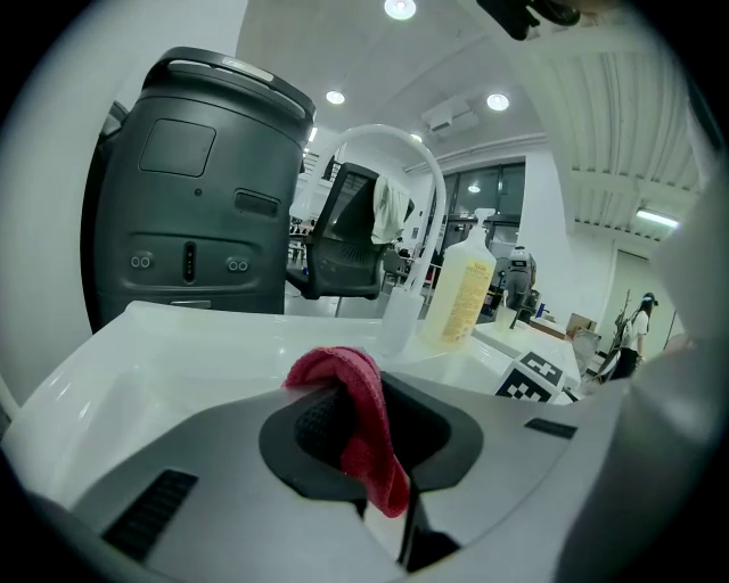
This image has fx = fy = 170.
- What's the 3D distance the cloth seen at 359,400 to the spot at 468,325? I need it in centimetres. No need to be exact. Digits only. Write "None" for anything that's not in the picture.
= 33
